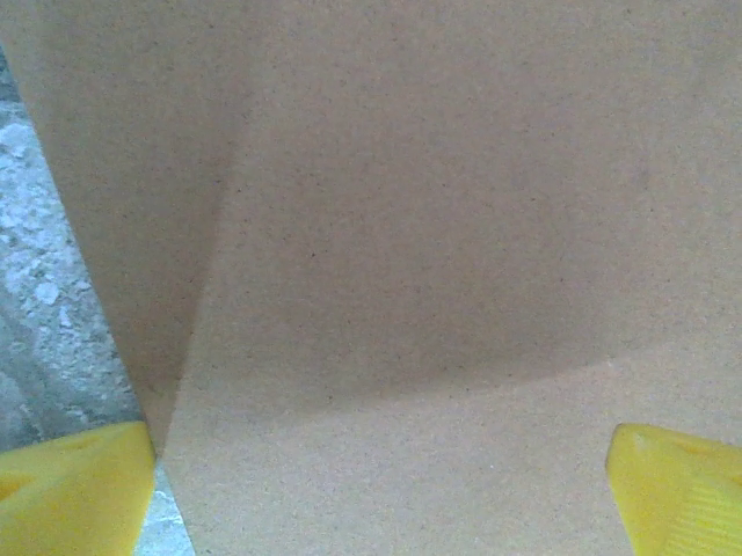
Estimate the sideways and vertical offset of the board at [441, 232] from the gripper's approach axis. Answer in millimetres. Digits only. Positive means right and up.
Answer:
[12, 40]
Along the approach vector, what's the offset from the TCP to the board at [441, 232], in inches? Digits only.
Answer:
0.8
